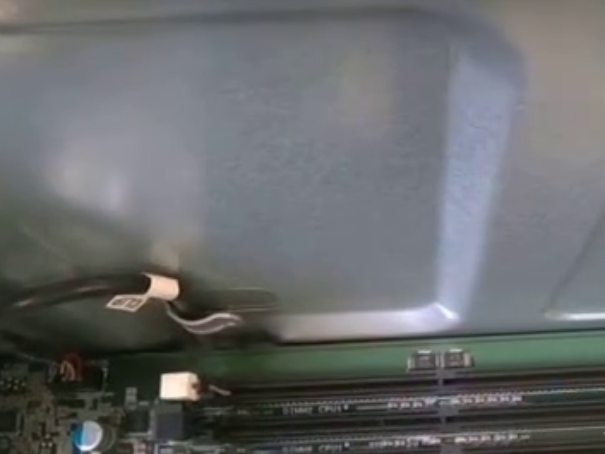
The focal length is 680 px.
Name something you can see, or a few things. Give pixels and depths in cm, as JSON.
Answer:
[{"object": "grey case wall", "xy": [365, 170], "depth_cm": 10.9}]

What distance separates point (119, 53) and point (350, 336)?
121mm

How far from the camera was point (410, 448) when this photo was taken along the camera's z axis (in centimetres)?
17.3

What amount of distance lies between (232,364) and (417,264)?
69 millimetres

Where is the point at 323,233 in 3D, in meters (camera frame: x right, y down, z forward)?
(0.004, 0.001, 0.132)

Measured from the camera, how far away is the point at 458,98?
0.289 ft

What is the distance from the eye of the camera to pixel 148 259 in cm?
14.4

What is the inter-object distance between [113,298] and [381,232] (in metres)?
0.061

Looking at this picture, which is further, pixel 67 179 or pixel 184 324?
pixel 184 324

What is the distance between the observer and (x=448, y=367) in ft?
0.590

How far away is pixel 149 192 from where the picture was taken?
0.382ft

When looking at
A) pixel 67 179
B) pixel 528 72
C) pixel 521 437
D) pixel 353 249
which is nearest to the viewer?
pixel 528 72

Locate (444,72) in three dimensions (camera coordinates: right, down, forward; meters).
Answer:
(0.018, -0.019, 0.083)

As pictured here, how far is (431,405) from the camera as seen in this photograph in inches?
6.94

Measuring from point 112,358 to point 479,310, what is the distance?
0.343ft

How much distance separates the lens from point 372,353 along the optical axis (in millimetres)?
185

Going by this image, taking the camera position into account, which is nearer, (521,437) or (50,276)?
(50,276)

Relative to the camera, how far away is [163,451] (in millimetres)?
169
